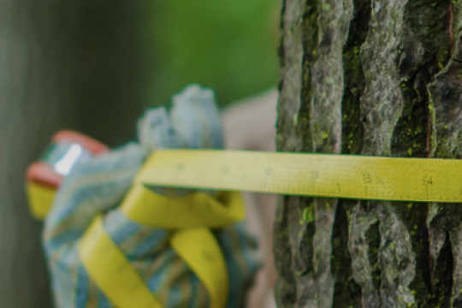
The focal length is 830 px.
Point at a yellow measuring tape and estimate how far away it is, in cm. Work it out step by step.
Position in the image: (232, 211)
Opposite edges: (81, 259), (461, 163)
Span in pixels = √((461 − 81)² + (259 − 163)²) = 392 px
True span ≈ 19.5 cm
Depth = focal length × true span / span in pixels = 830 × 19.5 / 392 = 41.3 cm
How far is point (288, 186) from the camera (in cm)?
37.0
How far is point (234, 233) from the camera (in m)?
0.47
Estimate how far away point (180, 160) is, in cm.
41.7
